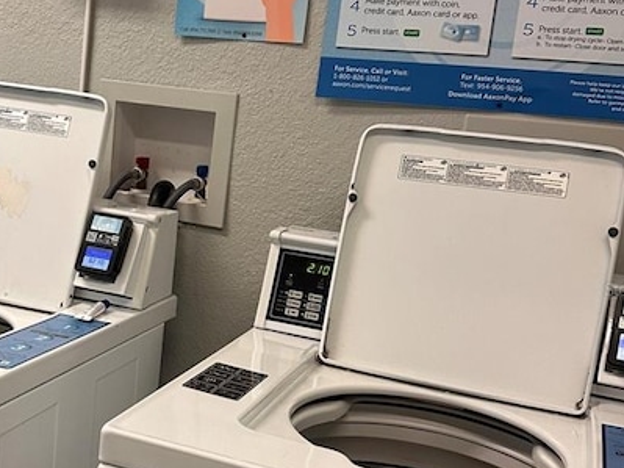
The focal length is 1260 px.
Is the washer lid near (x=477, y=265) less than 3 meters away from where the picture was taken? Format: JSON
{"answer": true}
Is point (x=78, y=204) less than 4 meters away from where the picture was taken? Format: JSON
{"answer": true}
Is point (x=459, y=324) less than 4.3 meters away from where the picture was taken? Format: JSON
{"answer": true}
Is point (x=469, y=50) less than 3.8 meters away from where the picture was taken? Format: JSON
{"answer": true}
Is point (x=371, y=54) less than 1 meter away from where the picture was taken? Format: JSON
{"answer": false}
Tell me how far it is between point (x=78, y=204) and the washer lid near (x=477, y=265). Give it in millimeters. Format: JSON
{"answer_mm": 664}
